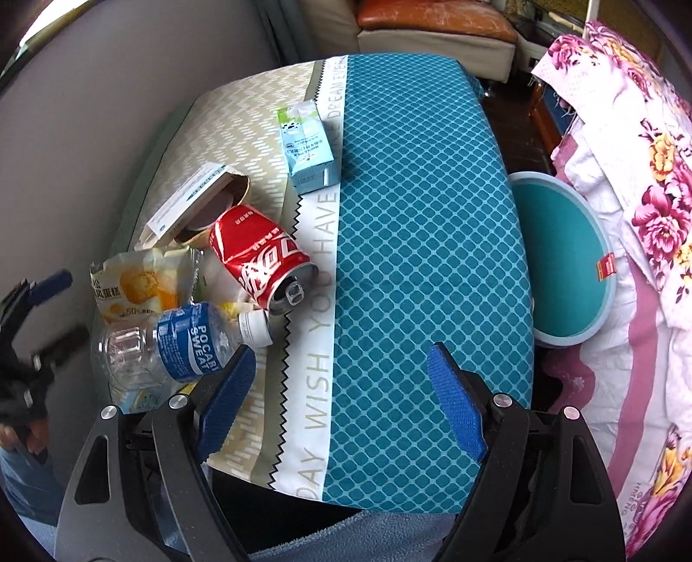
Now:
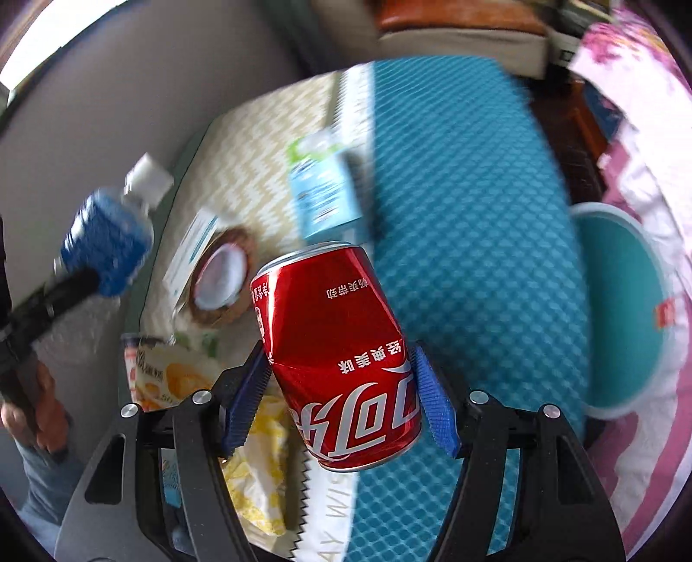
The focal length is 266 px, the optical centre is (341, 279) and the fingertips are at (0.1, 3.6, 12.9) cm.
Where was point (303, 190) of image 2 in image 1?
[291, 141]
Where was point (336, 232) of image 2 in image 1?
[316, 171]
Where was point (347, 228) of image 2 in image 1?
[324, 168]
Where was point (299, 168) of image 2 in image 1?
[288, 126]
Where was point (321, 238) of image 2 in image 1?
[304, 174]
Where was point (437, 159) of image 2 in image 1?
[398, 129]
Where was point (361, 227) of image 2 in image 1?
[333, 171]
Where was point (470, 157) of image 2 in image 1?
[427, 129]
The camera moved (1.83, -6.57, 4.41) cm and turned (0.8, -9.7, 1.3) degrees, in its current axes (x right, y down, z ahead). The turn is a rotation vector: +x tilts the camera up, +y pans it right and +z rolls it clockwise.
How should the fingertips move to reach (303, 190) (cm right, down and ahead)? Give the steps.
Same point in image 1: (291, 141)
Lens distortion: too large to triangulate
Estimated depth ≈ 21.5 cm
Right of the camera ≈ -3.2 cm
Down from the camera ≈ -7.5 cm
From the fingertips = (right, down, depth) − fingertips = (-3.2, -7.5, 21.5) − (0.1, 3.6, 12.9) = (-3.3, -11.1, 8.6) cm
Would the fingertips close on that exact spot? no
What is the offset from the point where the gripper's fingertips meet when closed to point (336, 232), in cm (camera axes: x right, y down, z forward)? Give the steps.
Same point in image 1: (316, 171)
Lens distortion: too large to triangulate
Estimated depth ≈ 19.8 cm
Right of the camera = (x − centre x) × depth ÷ focal length = (336 − 341) × 19.8 ÷ 266 = -0.4 cm
Down from the camera = (y − centre y) × depth ÷ focal length = (232 − 279) × 19.8 ÷ 266 = -3.5 cm
From the fingertips = (right, down, depth) − fingertips = (-0.4, -3.5, 19.8) − (0.1, 3.6, 12.9) = (-0.5, -7.1, 6.9) cm
Would the fingertips close on that exact spot? no
